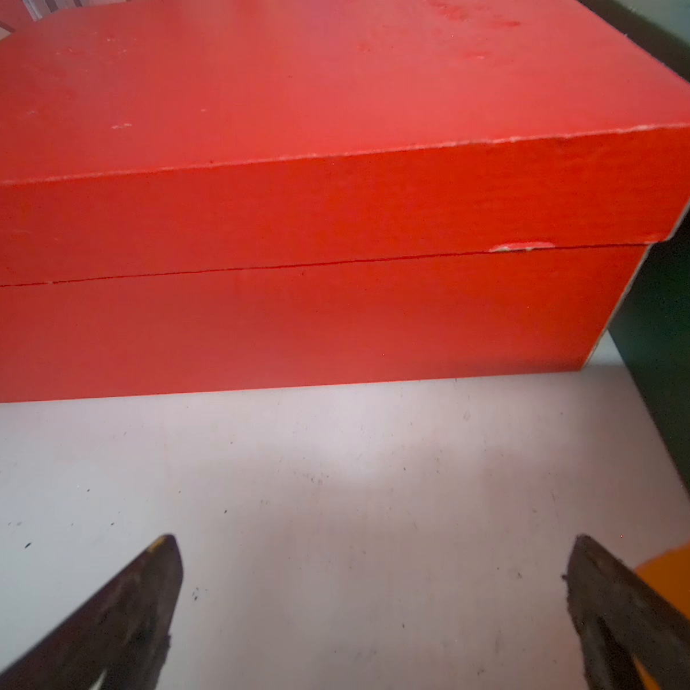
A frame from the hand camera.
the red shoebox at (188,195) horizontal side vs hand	Left
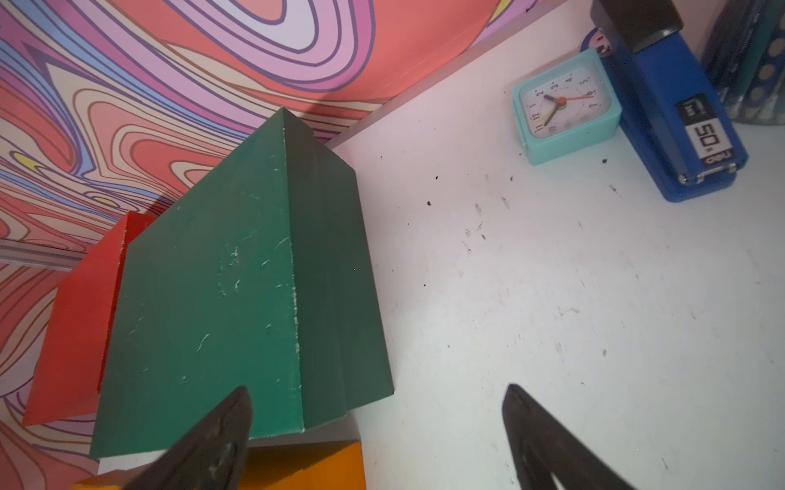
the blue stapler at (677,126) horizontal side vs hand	Right
